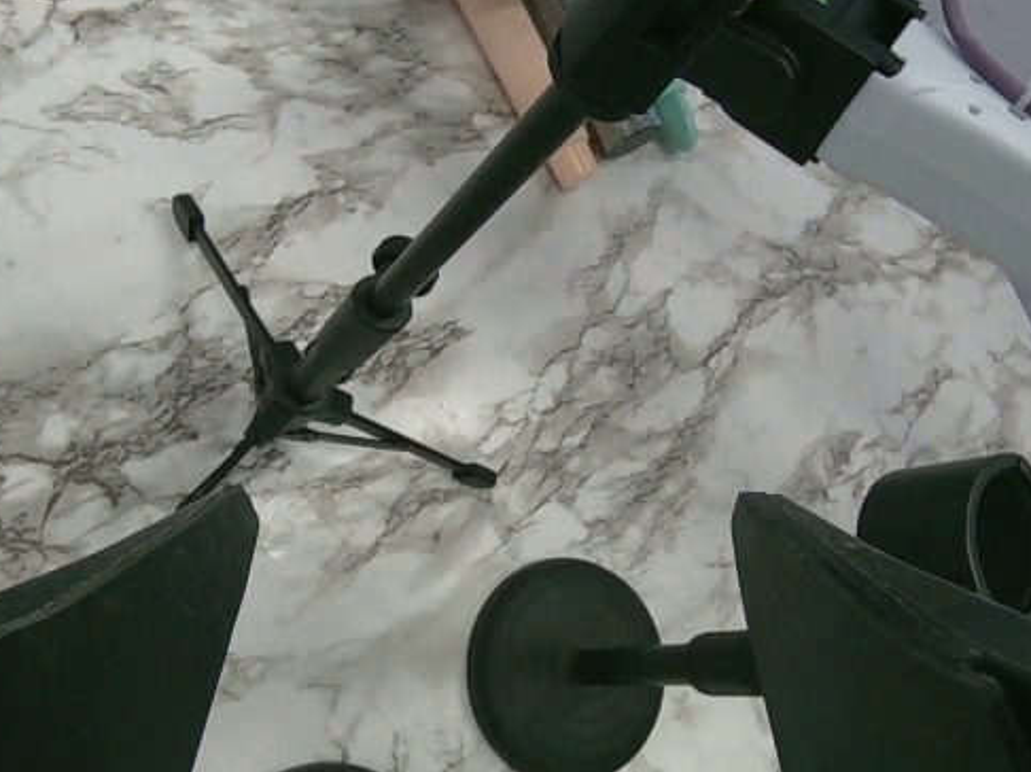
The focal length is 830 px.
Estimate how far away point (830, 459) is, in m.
0.568
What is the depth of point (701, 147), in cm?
59.0
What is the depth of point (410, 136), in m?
0.466
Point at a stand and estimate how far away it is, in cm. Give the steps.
Pixel: (567, 660)
Opposite edges: (548, 561), (645, 740)
Span in pixels = sqrt((645 - 548)**2 + (740 - 561)**2) = 204 px
Physical span ~ 10.3 cm
Distance = focal length * physical span / span in pixels = 830 * 10.3 / 204 = 41.9 cm
